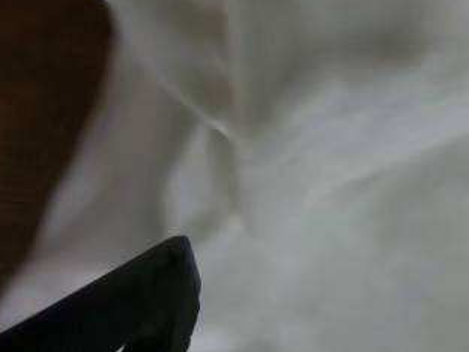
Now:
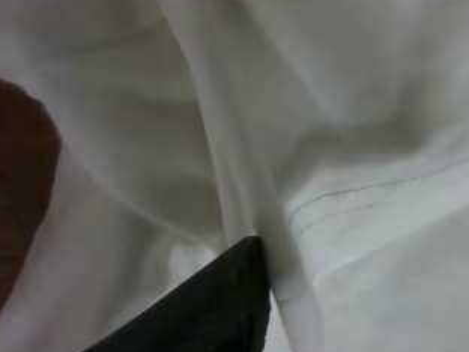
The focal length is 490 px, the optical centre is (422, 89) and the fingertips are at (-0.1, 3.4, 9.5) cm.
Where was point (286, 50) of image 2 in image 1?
out of view
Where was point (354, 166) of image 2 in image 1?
[352, 86]
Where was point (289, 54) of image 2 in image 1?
out of view
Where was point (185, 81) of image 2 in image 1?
out of view
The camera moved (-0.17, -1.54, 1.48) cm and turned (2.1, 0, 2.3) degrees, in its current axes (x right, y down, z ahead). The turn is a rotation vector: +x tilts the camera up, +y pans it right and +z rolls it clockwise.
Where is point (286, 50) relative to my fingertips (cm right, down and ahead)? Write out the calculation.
In image 1: out of view, so can't triangulate
Estimated depth ~ 12.0 cm
Right of the camera = (x - centre x) * depth / focal length = (286 - 422) * 12.0 / 490 = -3.3 cm
Down from the camera = (y - centre y) * depth / focal length = (50 - 89) * 12.0 / 490 = -1.0 cm
Offset = (right, down, depth) - fingertips = (-3.3, -1.0, 12.0) - (-0.1, 3.4, 9.5) = (-3.2, -4.4, 2.5) cm
Between the fingers? no
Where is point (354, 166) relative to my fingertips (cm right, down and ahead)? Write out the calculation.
In image 1: (352, 86)
Lens distortion: small
With the camera's turn undone = (352, 86) rotated by (-2.1, 0, -2.3) degrees = (352, 107)
Disparity in y = 107 - 166 = -59 px
Pixels from centre = 107 - 89 = 18 px
Depth = (focal length * move down - pixels from centre * move ahead) / disparity = (490 * (-1.54) - 18 * 1.48) / (-59) = (-754.6 - 26.64) / (-59) = -781.24 / (-59) = 13.2 cm
Right of the camera = (x - centre x) * depth / focal length = (354 - 422) * 13.2 / 490 = -1.8 cm
Down from the camera = (y - centre y) * depth / focal length = (166 - 89) * 13.2 / 490 = 2.1 cm
Offset = (right, down, depth) - fingertips = (-1.8, 2.1, 13.2) - (-0.1, 3.4, 9.5) = (-1.7, -1.3, 3.7) cm
Between the fingers? no
